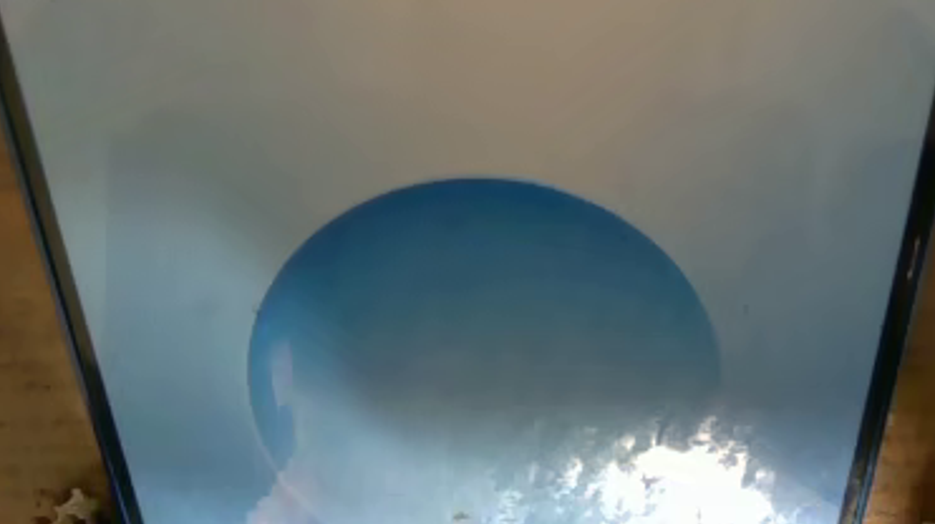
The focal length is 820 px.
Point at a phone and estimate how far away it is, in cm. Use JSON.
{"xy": [480, 109], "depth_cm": 6.5}
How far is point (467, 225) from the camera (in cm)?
7.0
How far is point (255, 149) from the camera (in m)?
0.067
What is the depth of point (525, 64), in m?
0.064
